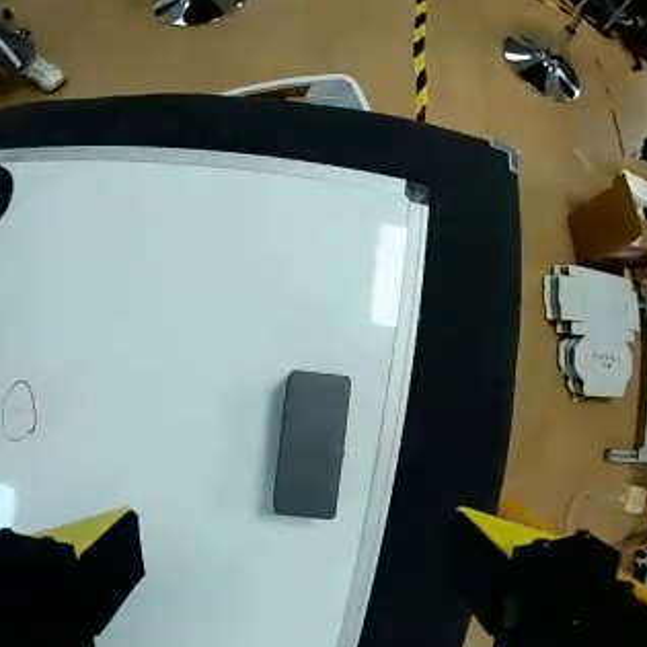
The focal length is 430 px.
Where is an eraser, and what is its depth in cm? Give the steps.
Location: (317, 444)
Endpoints: (303, 515), (318, 372)
Apparent size = sqrt((318 - 303)^2 + (515 - 372)^2) = 144 px
Physical size ≈ 10.7 cm
Distance = focal length * physical size / apparent size = 430 * 10.7 / 144 = 32.0 cm
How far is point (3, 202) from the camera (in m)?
0.361
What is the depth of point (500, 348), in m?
0.362
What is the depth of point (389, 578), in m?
0.341
